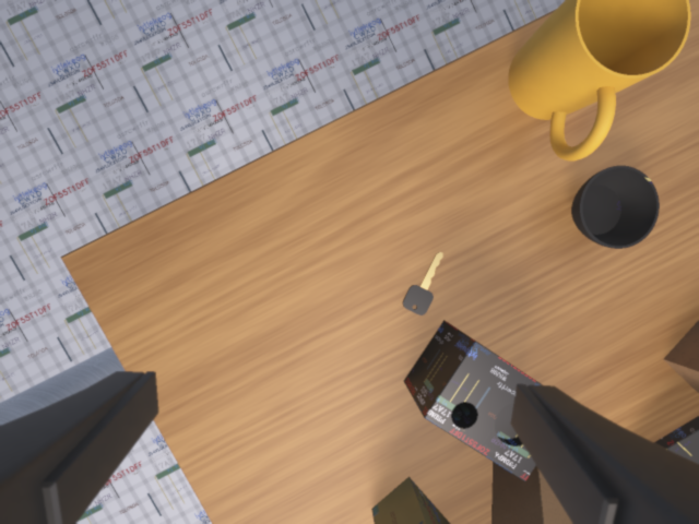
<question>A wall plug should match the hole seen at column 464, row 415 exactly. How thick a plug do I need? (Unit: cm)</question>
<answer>1.8 cm</answer>
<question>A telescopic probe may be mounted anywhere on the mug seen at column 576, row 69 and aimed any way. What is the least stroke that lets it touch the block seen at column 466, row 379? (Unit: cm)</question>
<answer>14.3 cm</answer>
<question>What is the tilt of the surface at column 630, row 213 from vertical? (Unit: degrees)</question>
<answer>26°</answer>
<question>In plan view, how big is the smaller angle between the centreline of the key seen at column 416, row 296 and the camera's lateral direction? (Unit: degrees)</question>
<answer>64°</answer>
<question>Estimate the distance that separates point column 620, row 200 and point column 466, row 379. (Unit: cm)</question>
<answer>20.7 cm</answer>
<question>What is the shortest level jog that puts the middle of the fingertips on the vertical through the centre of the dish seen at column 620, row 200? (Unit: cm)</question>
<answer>23.0 cm</answer>
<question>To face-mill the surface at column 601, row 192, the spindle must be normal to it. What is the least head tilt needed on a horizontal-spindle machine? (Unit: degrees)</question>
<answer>90°</answer>
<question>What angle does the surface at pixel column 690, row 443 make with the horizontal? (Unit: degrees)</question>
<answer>19°</answer>
